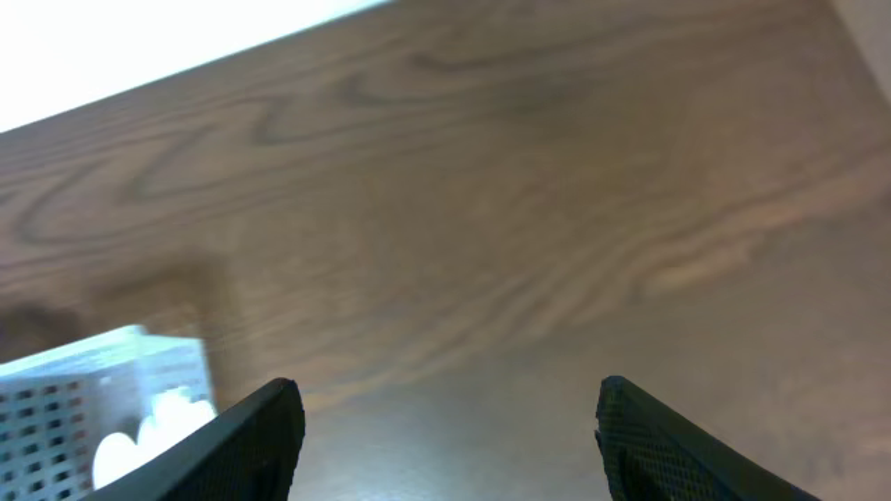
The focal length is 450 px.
Does reaching the white basket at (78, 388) mean moving the hand left or right? Reply in plain English. Answer: The lateral correction needed for the white basket is to the left.
What distance is the white basket from the camera at? Reply in plain English. Answer: In camera coordinates, the white basket has a depth of 38.2 cm.
